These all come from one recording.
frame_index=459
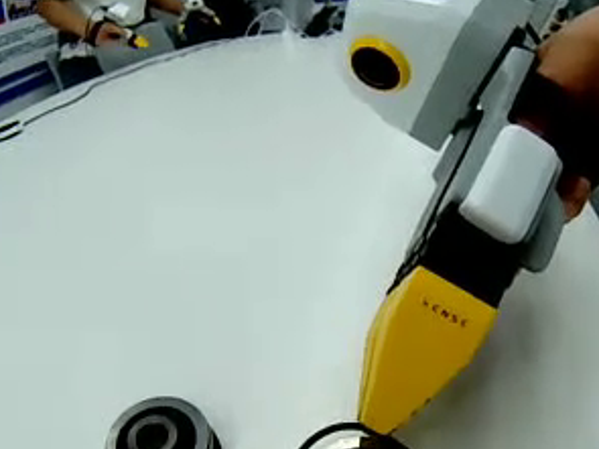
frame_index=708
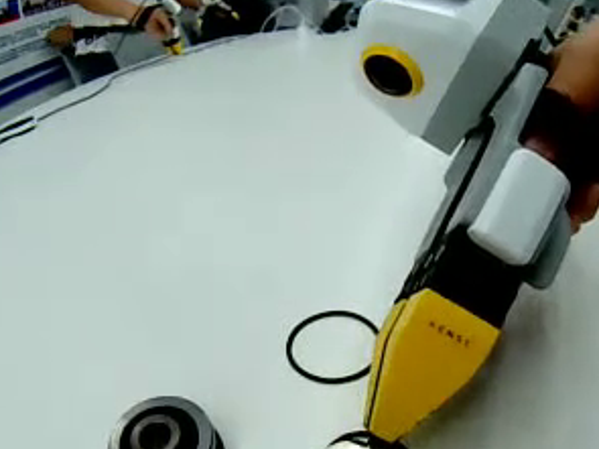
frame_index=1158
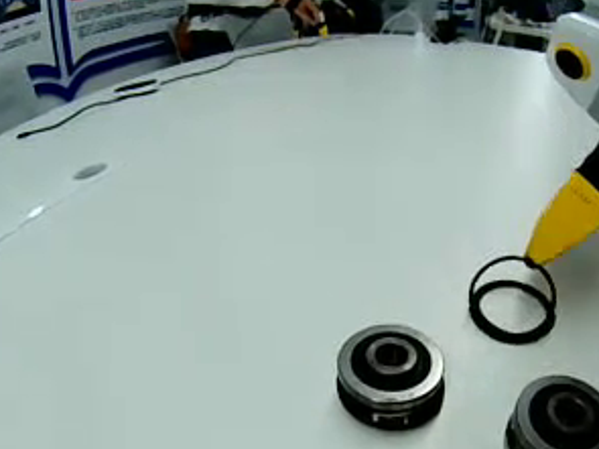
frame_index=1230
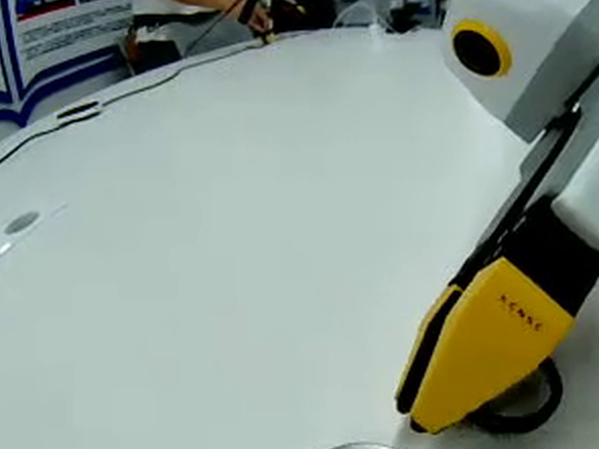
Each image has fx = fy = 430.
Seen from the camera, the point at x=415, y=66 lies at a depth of 763 mm.
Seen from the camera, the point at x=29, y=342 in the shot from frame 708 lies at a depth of 209 mm.
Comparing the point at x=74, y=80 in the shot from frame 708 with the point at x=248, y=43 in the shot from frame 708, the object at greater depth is the point at x=74, y=80 in the shot from frame 708.
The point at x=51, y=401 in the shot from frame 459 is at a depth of 169 mm.
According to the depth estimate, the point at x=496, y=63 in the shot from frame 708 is 138 mm from the camera.
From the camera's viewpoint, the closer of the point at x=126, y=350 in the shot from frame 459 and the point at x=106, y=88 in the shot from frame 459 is the point at x=126, y=350 in the shot from frame 459.
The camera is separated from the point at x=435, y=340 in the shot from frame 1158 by 187 mm.
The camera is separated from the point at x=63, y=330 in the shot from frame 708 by 215 mm.
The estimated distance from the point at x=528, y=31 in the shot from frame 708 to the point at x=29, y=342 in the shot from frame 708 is 289 mm.
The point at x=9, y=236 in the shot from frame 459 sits 325 mm from the camera.
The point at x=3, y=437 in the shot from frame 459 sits 149 mm from the camera.
